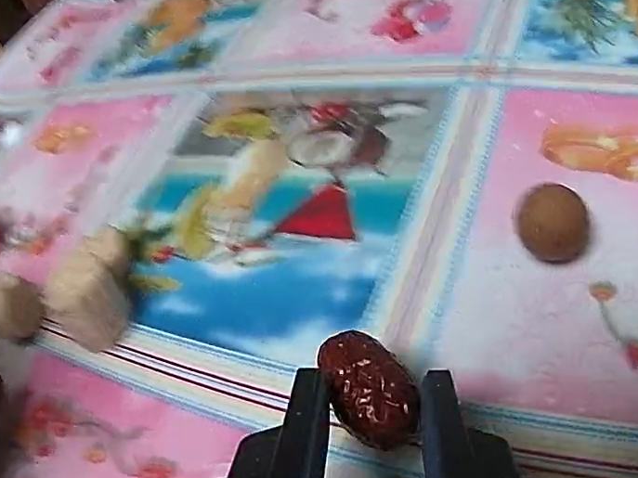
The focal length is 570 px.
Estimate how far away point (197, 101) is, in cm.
27.2
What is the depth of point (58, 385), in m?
0.177
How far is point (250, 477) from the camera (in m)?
0.085
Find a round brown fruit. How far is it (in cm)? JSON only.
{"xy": [553, 224], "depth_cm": 14.8}
